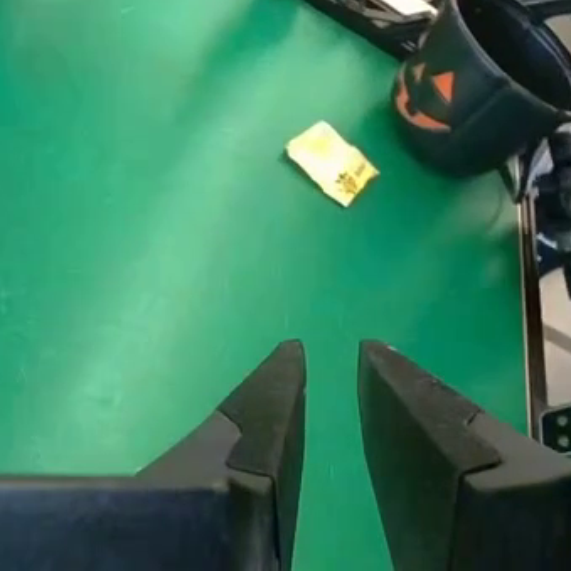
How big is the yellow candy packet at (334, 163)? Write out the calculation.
Real size ≈ 7.7 cm
Edge pixels: (304, 133), (361, 190)
Apparent size = √((361 - 304)² + (190 - 133)²) = 81 px
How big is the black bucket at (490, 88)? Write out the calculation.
Real size ≈ 15.0 cm
Edge pixels: (438, 17), (520, 151)
Apparent size = √((520 - 438)² + (151 - 17)²) = 157 px
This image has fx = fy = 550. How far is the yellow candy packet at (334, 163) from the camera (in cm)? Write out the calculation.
Distance = focal length × real size / apparent size = 550 × 7.7 / 81 = 52.3 cm
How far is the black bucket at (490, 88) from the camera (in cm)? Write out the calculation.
Distance = focal length × real size / apparent size = 550 × 15.0 / 157 = 52.5 cm
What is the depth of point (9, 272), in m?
0.34
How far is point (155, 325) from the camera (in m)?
0.37
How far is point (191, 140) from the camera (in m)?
0.46
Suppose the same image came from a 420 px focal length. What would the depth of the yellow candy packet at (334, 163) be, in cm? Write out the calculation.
Distance = focal length × real size / apparent size = 420 × 7.7 / 81 = 39.9 cm
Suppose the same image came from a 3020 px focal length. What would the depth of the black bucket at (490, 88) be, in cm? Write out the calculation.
Distance = focal length × real size / apparent size = 3020 × 15.0 / 157 = 288.5 cm
